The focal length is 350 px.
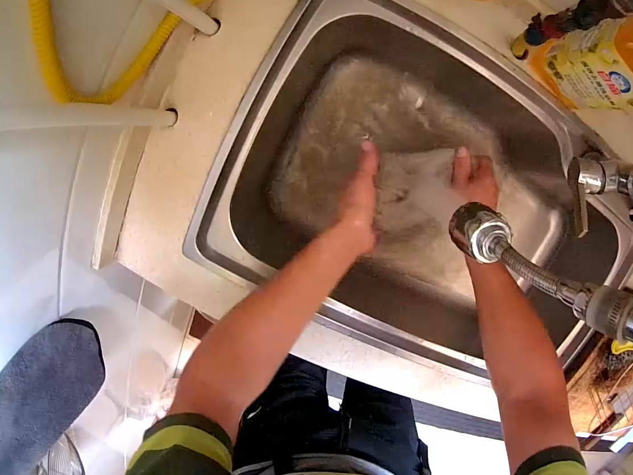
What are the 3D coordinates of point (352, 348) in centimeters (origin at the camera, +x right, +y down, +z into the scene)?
(5.0, 16.4, 49.4)

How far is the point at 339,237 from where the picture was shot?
1.277 feet

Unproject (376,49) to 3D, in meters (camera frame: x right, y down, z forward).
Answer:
(0.092, -0.324, 0.526)

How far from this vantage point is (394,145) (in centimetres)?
59.1

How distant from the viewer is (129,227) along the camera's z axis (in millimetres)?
463

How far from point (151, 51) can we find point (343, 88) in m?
0.349

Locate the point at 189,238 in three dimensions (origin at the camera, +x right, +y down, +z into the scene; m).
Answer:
(-0.175, 0.002, 0.455)

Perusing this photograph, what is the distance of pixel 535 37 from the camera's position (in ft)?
0.758

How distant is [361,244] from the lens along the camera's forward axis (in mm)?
413

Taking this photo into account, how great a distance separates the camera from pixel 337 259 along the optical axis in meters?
0.395

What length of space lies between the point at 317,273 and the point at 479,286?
0.211 metres

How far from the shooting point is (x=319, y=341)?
19.48 inches

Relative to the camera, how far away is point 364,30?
51.0cm

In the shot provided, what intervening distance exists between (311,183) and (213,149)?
24.4 centimetres

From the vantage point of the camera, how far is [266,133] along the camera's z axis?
22.53 inches

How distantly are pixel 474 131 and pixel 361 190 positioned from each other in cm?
32.2

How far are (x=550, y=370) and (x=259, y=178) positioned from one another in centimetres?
53.3
